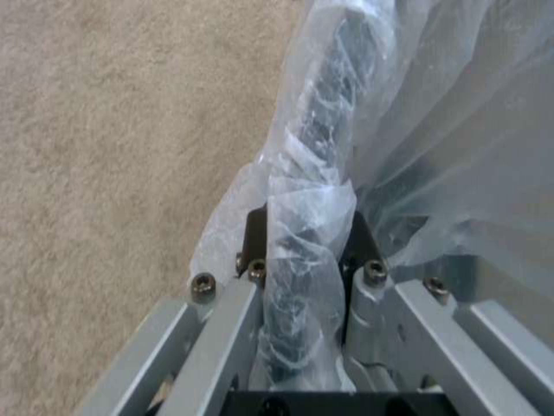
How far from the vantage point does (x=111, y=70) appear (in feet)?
1.12

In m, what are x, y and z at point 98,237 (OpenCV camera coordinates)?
(-0.203, 0.025, 0.315)

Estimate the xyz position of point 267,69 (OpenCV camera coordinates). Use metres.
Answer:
(-0.011, -0.129, 0.346)

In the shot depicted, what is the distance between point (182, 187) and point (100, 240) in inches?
4.02

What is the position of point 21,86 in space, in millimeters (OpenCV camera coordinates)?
(-316, -112, 340)

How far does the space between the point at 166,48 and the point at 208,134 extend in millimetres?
102

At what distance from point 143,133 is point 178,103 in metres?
0.05

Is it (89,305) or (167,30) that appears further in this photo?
(167,30)

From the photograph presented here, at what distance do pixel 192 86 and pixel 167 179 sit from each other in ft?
0.30

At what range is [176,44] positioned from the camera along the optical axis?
0.35m

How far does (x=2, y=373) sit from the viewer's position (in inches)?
11.50

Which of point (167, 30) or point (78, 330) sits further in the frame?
point (167, 30)

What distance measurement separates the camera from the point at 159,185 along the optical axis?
324 mm

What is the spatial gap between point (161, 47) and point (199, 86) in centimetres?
6.4

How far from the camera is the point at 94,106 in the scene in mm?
336

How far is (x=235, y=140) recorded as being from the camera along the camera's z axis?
333 millimetres

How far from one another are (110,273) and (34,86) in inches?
8.05

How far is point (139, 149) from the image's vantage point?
32.9cm

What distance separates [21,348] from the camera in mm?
297

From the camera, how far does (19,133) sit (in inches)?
13.02
